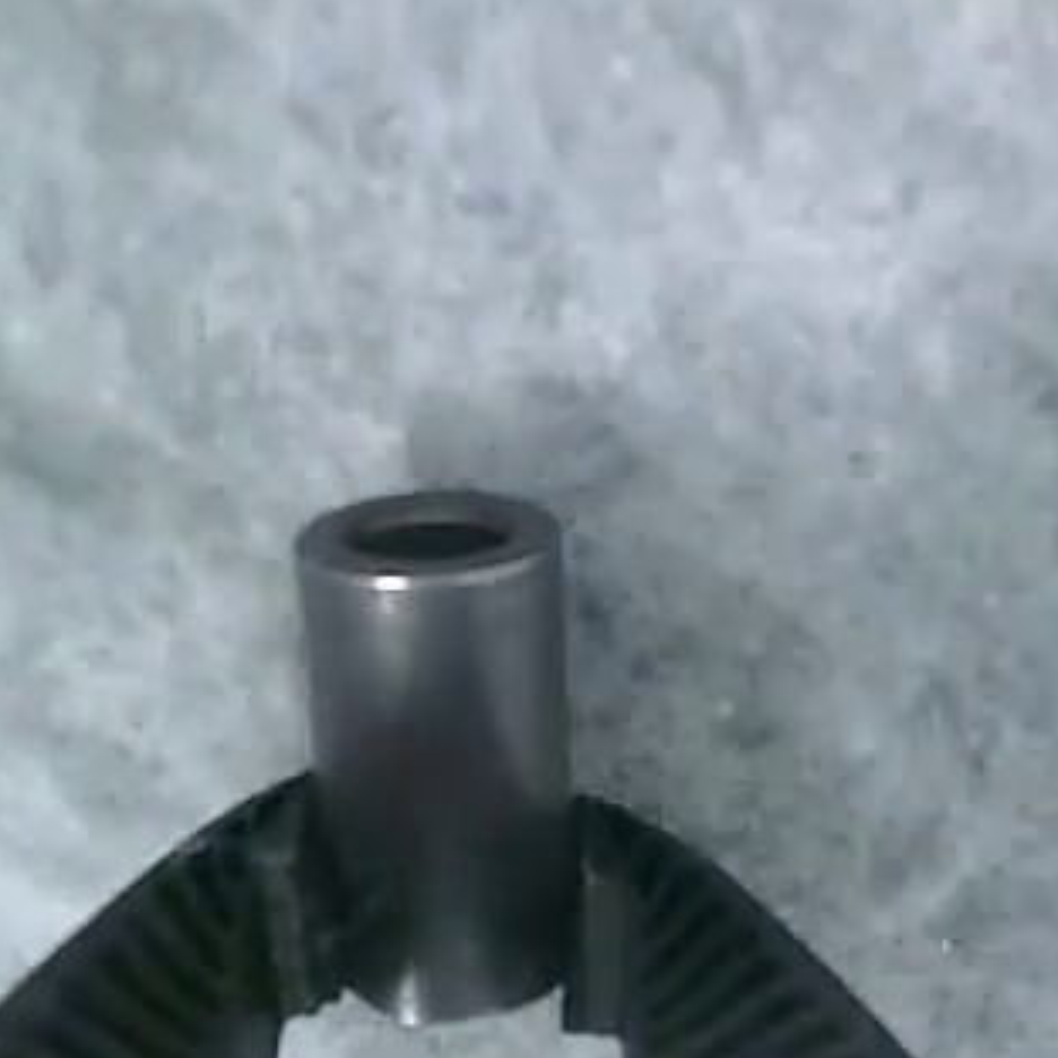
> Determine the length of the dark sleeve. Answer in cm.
Approximately 3.8 cm
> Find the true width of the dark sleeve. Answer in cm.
Approximately 1.8 cm
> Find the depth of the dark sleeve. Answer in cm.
Approximately 10.1 cm
